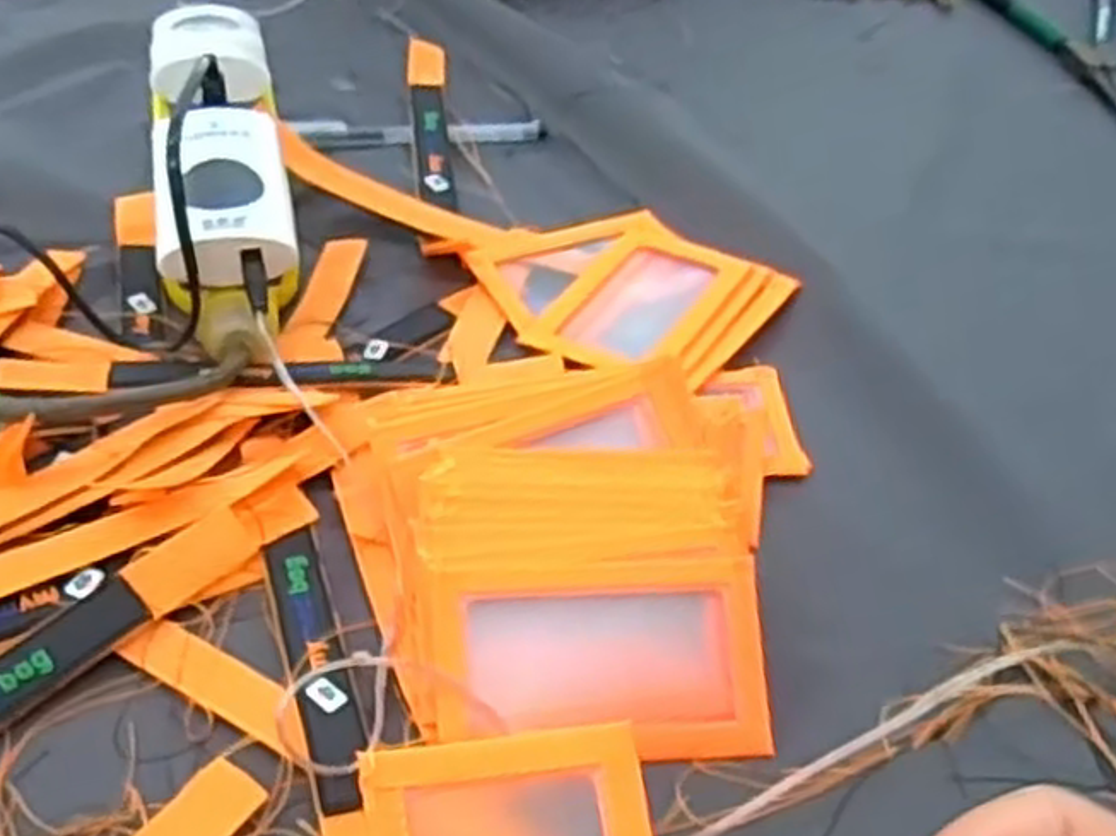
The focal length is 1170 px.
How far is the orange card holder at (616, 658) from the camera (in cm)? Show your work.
Endpoints: (416, 671), (764, 651)
True span ≈ 11.0 cm
Apparent span = sqrt((764 - 416)^2 + (671 - 651)^2) = 349 px
Distance from the camera = focal length * true span / apparent span = 1170 * 11.0 / 349 = 36.9 cm
